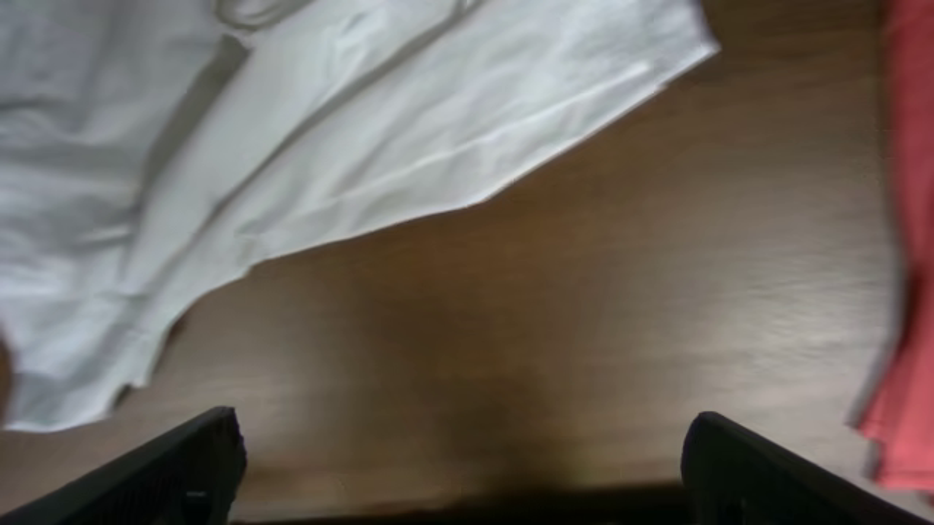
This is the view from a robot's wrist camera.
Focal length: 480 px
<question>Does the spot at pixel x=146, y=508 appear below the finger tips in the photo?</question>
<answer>Yes.</answer>
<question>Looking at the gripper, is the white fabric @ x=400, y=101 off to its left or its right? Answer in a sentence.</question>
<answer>Relative to the gripper, the white fabric @ x=400, y=101 is on the left.</answer>
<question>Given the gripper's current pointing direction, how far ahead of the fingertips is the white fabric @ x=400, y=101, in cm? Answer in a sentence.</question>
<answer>The fingertips would draw level with the white fabric @ x=400, y=101 after a forward move of 26.9 centimetres.</answer>
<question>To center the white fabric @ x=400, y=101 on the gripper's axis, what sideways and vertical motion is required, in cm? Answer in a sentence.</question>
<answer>Move the gripper 4.5 centimetres to the left and 3.6 centimetres up.</answer>
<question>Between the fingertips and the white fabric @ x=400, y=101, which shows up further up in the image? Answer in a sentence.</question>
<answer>In the image, the white fabric @ x=400, y=101 appears further up.</answer>
